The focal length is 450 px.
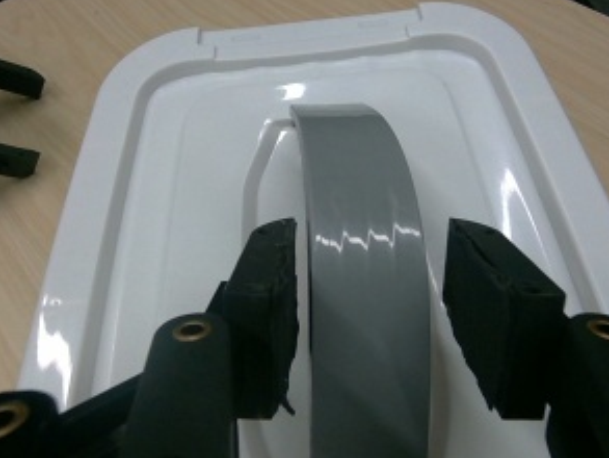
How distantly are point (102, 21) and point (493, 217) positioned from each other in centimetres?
38.7

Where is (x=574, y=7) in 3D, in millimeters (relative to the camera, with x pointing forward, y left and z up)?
(372, -234, 192)

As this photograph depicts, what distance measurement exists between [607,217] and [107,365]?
27.1 cm

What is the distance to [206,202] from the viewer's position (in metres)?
0.28

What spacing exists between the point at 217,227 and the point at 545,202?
187 mm

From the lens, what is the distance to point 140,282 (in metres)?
0.26

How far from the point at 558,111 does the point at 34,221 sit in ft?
1.15

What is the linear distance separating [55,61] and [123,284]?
256 mm

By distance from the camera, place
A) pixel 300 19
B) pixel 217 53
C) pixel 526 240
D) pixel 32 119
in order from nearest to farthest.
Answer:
pixel 526 240
pixel 217 53
pixel 32 119
pixel 300 19

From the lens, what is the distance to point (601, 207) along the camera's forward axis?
0.759 ft

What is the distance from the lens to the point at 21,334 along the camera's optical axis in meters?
0.28

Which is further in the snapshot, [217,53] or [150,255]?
[217,53]

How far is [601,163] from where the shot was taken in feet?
0.95

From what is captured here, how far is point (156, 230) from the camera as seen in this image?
0.888 feet

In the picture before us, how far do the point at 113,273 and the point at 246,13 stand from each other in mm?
272

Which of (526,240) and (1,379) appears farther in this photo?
(1,379)

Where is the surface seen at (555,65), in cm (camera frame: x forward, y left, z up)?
(33.9, -19.7, 12.8)

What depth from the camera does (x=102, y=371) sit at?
234 mm

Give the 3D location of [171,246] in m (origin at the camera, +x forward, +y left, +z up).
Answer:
(0.264, 0.076, -0.010)

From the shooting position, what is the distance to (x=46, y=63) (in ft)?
1.32

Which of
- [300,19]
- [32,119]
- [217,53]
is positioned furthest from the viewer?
[300,19]

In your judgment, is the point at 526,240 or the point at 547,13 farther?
the point at 547,13

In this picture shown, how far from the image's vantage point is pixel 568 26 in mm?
362
